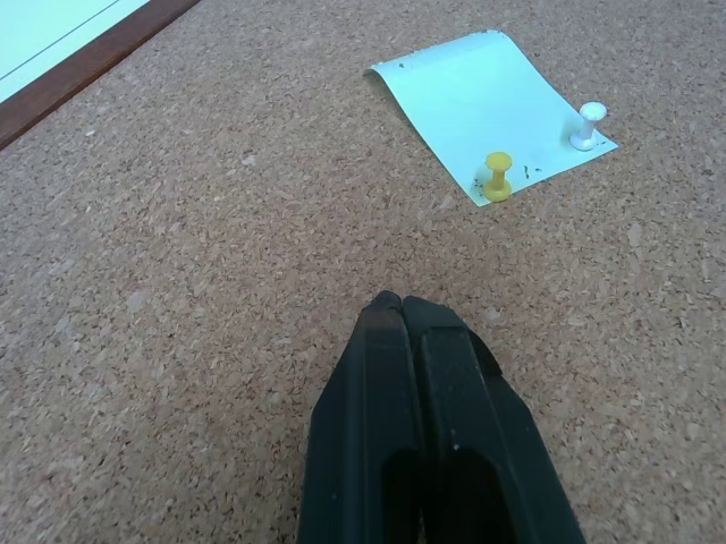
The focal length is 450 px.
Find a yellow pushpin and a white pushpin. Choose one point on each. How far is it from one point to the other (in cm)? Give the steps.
Yellow pushpin: at (497, 189), depth ≈ 12.4 cm
White pushpin: at (593, 112), depth ≈ 12.6 cm
Gap across the image ≈ 3.7 cm
Depth gap = 12.6 - 12.4 = 0.2 cm
Total distance = √(gap across the image² + depth gap²) = √(3.7² + 0.2²) = 3.7 cm
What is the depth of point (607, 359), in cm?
10.0
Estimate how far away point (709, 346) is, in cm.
10.0
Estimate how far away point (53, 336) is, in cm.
10.9
